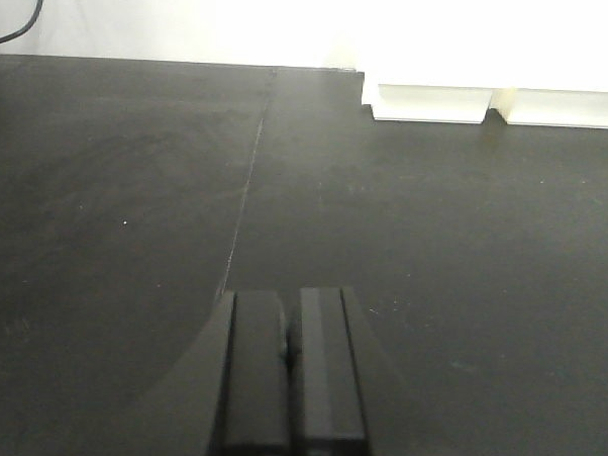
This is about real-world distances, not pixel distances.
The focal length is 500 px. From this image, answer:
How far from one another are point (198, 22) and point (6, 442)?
64.3cm

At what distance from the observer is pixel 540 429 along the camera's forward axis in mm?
273

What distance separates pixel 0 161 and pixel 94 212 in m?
0.149

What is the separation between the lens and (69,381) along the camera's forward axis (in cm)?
28.1

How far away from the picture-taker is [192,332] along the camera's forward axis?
0.315 metres

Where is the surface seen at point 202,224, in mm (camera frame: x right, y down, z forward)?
(-84, -2, 410)

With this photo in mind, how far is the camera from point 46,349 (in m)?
0.298

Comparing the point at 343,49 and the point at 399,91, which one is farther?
the point at 343,49

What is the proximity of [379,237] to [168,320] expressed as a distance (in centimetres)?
17.8

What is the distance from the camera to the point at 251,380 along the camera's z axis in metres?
0.083

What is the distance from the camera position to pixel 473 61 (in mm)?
561

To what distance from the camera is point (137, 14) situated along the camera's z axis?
733 millimetres

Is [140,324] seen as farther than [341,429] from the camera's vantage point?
Yes

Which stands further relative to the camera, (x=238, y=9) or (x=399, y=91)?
(x=238, y=9)

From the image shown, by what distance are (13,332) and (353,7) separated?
0.623m

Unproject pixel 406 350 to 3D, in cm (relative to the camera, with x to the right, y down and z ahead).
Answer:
(6.2, 7.4, 31.2)

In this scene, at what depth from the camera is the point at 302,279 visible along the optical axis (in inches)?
14.18

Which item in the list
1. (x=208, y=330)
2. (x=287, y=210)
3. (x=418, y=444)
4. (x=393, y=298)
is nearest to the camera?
(x=418, y=444)

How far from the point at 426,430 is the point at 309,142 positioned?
493 mm

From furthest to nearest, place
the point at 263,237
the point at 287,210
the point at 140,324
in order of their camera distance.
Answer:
1. the point at 287,210
2. the point at 263,237
3. the point at 140,324

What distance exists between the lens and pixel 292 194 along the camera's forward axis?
1.495ft

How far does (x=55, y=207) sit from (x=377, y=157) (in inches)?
12.29

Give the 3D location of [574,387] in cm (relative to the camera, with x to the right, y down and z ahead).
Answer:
(15.3, 9.0, 29.6)
